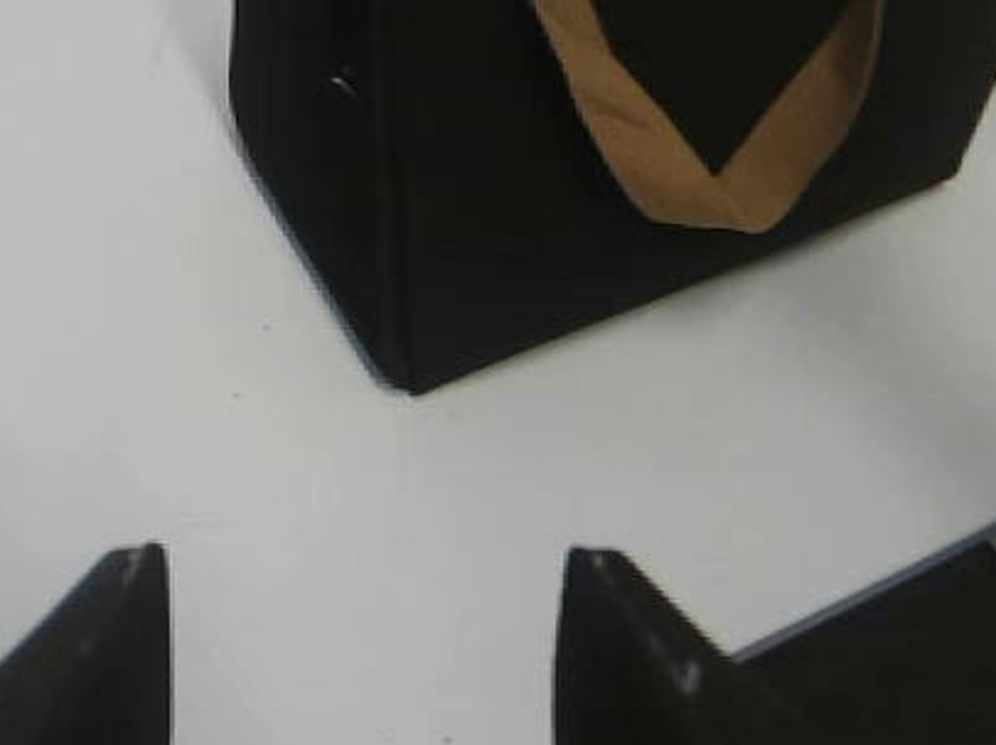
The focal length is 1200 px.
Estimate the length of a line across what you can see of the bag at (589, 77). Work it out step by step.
Actual size ≈ 28.9 cm
Edges: (232, 77), (994, 77)
Apparent size = 994 − 232 = 762 px
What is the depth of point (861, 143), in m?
0.445
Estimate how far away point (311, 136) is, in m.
0.421
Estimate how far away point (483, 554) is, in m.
0.399
